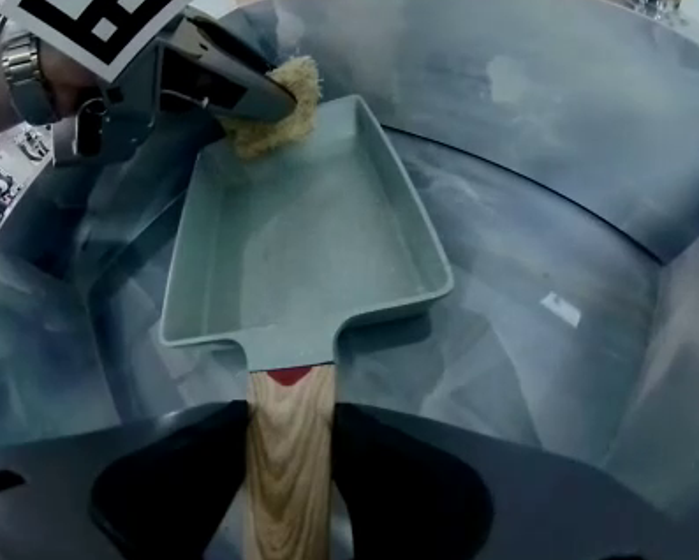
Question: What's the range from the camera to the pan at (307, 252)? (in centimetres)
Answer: About 16 centimetres

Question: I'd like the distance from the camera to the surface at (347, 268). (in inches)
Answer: About 6 inches

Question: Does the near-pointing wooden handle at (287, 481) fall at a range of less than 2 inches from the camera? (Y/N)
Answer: N

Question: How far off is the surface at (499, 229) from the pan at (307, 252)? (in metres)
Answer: About 0.13 metres

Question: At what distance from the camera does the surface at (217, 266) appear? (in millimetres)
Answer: About 182 millimetres

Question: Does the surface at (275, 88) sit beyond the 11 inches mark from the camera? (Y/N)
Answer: N

